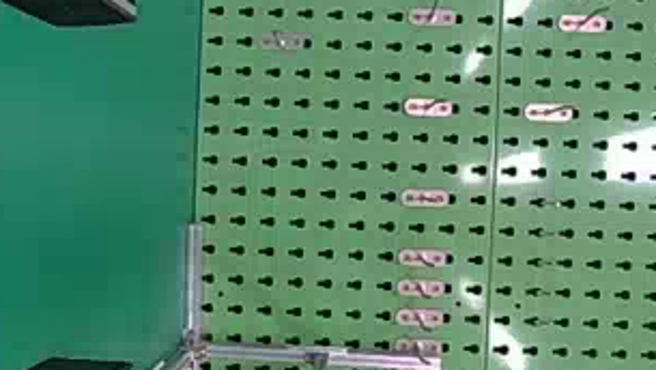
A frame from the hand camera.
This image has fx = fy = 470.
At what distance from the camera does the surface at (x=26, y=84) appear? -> ~15.9 in
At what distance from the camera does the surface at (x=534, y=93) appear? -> ~29.4 in
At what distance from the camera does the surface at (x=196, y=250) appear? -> ~30.5 in
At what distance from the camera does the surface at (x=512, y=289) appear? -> ~29.6 in
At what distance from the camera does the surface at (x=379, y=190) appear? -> ~30.2 in
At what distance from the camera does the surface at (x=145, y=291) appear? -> ~24.8 in
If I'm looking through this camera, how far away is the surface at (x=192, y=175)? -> ~30.6 in
